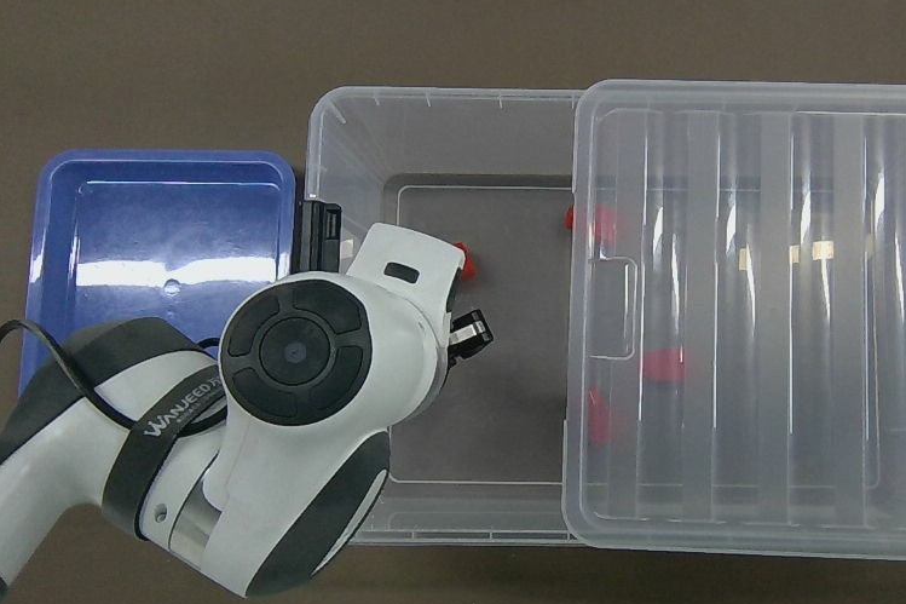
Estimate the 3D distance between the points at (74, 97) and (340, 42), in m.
0.29
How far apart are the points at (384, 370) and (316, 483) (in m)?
0.07
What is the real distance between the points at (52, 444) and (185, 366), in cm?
7.1
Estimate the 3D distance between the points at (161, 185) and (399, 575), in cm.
47.6
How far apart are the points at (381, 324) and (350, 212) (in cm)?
31.7
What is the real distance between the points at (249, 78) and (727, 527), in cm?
66.9
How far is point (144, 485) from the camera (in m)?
0.42
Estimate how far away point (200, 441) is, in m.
0.42
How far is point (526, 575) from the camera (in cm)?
82.9
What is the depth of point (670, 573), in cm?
83.4
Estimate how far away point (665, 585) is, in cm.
83.1
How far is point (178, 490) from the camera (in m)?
0.41
